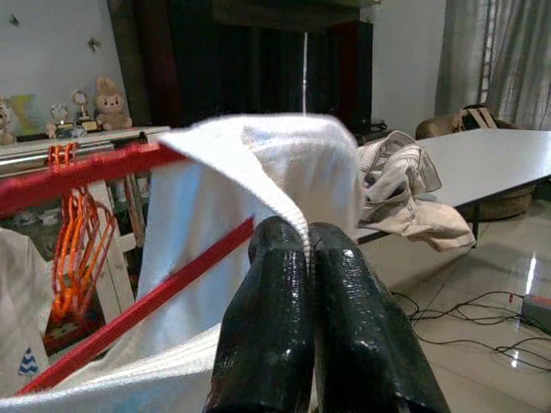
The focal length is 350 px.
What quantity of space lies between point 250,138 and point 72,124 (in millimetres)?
1566

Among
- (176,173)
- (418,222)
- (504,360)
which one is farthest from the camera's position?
(504,360)

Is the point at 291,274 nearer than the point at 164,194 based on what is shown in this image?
Yes

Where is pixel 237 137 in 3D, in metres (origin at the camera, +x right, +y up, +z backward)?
(-0.012, 0.021, -0.112)

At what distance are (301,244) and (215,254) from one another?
0.225 ft

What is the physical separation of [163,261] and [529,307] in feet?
4.95

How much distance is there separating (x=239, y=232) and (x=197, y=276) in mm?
28

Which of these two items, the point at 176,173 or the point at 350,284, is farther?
the point at 176,173

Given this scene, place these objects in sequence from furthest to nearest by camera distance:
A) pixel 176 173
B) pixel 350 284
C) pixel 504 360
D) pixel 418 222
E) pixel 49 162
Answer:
pixel 504 360, pixel 418 222, pixel 49 162, pixel 176 173, pixel 350 284

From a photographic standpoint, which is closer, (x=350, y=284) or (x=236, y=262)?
(x=350, y=284)

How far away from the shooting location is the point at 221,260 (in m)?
0.14

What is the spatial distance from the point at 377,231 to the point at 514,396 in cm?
76.8

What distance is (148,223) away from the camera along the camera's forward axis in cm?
13.9

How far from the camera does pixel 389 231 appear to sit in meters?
0.67

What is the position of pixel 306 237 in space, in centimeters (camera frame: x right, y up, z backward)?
(0.8, -0.8, -8.7)

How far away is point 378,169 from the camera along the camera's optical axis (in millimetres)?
755

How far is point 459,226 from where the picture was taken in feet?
2.30

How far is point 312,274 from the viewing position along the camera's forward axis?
0.249 feet

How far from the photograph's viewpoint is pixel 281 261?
0.07m

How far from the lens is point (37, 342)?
1.734 ft

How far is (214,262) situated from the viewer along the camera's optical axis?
14.2 cm

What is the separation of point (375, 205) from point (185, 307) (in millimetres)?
563

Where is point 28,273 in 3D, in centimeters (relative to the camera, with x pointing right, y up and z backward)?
(-38.0, -10.7, -53.1)
